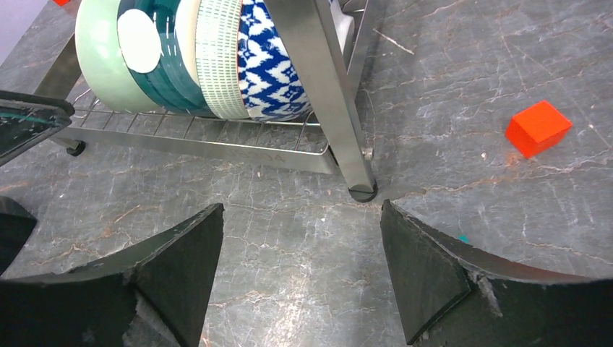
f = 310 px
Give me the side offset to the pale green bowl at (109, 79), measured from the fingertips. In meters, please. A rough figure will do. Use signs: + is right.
-0.15
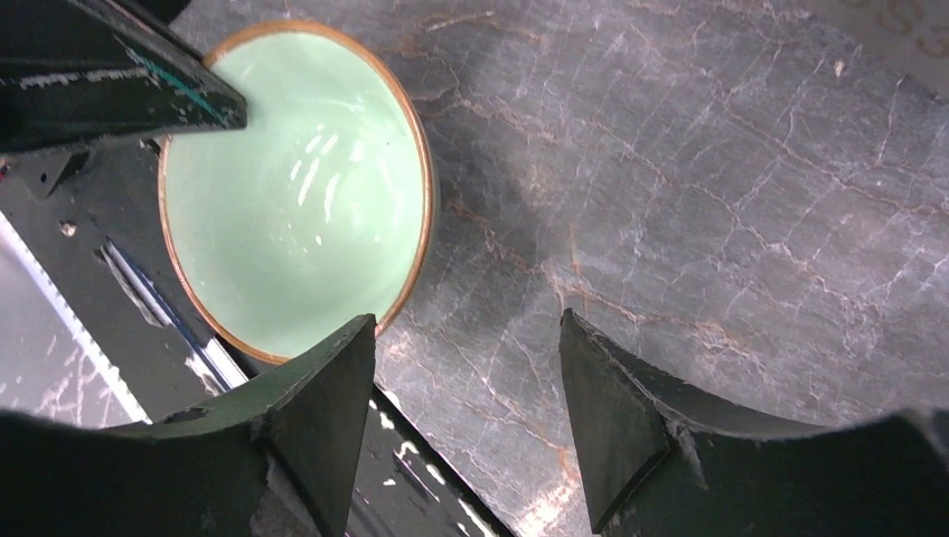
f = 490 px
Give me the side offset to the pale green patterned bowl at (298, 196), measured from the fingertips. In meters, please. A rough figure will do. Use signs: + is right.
-0.08
